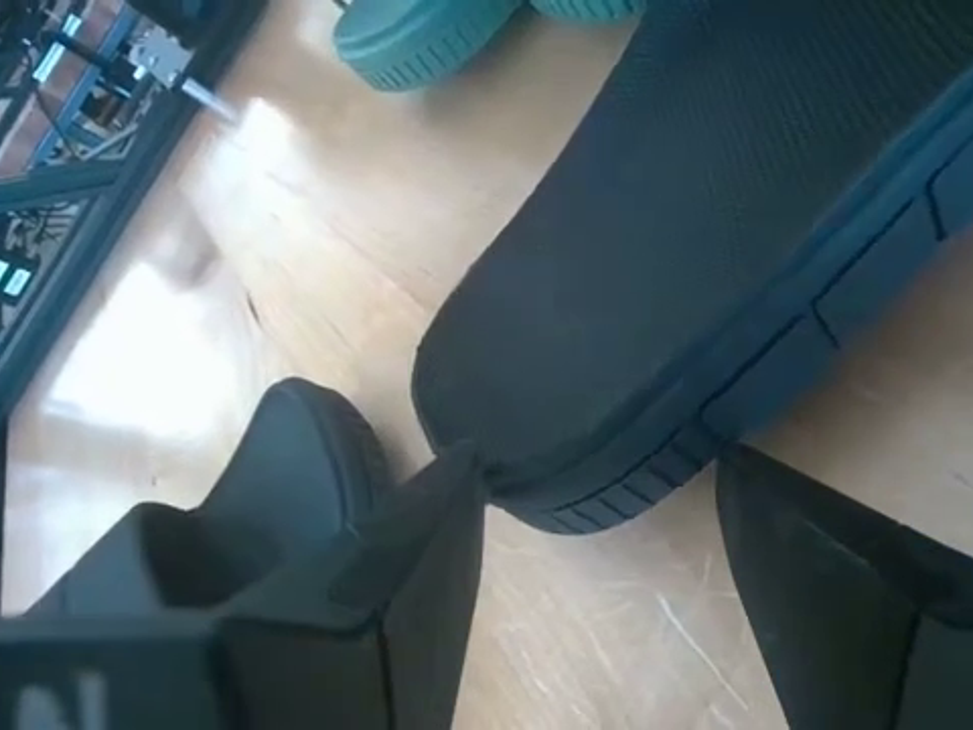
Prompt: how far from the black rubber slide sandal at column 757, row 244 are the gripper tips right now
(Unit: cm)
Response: 4.4 centimeters

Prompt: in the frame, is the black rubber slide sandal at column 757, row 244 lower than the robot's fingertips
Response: no

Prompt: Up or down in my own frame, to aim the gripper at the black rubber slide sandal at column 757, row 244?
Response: up

